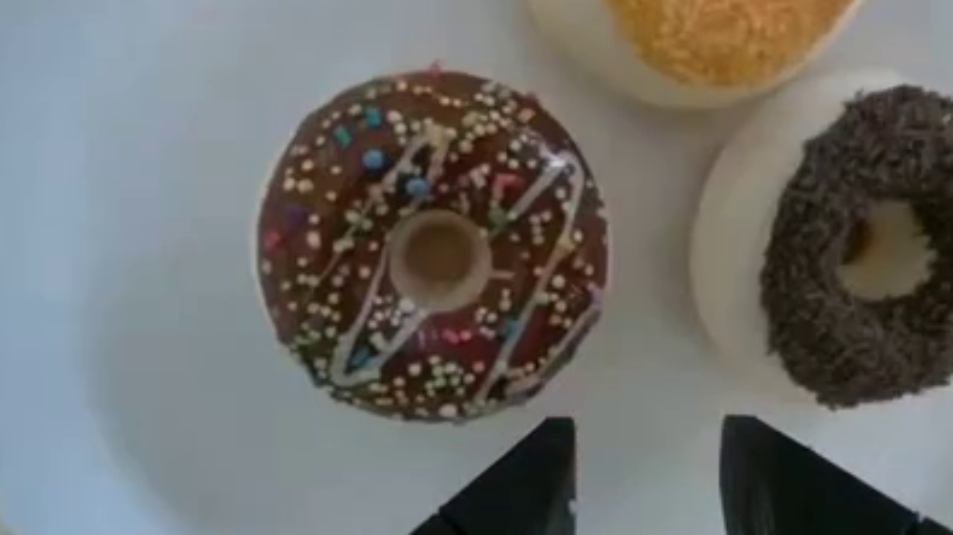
Spin the picture a full turn in its own plane. Which side of the dark chocolate-crumb donut @ <884, 242> is the chocolate sprinkled donut @ <437, 242> on then, right or left?
left

To carry the chocolate sprinkled donut @ <437, 242> over to the dark chocolate-crumb donut @ <884, 242>, should the arm head toward the right side of the frame?
yes

